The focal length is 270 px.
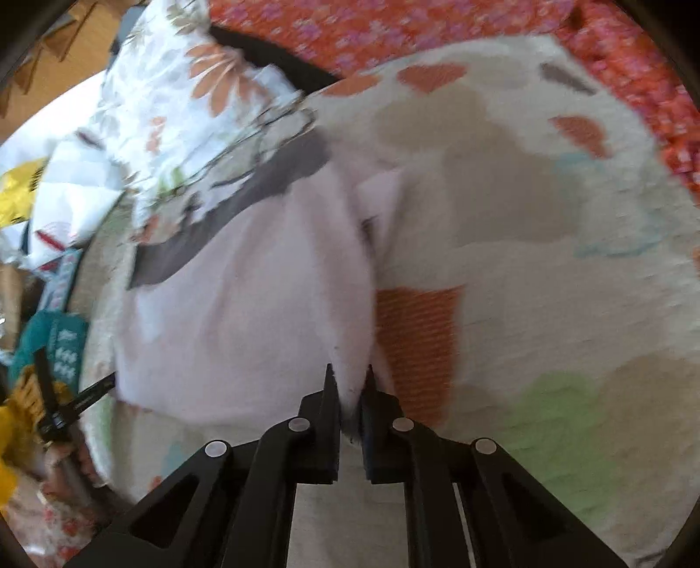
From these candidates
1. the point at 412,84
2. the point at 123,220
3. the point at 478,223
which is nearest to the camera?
the point at 478,223

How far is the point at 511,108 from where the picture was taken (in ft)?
0.528

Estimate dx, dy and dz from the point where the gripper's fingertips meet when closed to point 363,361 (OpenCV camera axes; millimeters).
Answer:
(6, -10, -14)

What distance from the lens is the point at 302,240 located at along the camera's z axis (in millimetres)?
173

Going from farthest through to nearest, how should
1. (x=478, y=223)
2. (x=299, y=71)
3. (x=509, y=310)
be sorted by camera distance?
(x=299, y=71) → (x=478, y=223) → (x=509, y=310)

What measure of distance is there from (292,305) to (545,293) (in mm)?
150

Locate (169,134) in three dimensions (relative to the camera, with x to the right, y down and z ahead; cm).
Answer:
(-29.9, -28.1, 31.6)

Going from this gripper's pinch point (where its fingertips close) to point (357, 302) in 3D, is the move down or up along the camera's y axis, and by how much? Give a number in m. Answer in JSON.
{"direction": "up", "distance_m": 0.035}

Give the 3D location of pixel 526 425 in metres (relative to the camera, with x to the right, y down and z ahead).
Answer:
(0.088, 0.061, 0.099)

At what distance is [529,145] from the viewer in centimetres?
14.8

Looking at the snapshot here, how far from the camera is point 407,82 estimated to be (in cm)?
22.7

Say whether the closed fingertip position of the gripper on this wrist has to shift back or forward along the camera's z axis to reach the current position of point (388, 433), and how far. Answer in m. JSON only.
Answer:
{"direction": "back", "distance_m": 0.054}

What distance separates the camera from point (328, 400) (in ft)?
0.303

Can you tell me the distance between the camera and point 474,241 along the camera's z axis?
149mm

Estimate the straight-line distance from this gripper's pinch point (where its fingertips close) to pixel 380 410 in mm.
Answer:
45

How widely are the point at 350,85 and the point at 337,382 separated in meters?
0.371

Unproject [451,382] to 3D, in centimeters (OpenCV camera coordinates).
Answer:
(5.4, 4.2, 12.6)

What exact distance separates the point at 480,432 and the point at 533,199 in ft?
0.482

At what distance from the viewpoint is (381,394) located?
0.307 ft

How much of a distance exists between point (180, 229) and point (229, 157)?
0.133 metres

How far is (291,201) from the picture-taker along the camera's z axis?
19.6cm

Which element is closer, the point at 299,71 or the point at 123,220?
the point at 299,71

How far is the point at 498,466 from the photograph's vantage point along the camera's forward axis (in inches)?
2.12

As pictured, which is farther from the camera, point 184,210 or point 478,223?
point 184,210

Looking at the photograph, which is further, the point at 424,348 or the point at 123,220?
the point at 123,220

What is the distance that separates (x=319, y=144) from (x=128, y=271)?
48.1cm

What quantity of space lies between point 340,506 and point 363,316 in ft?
0.360
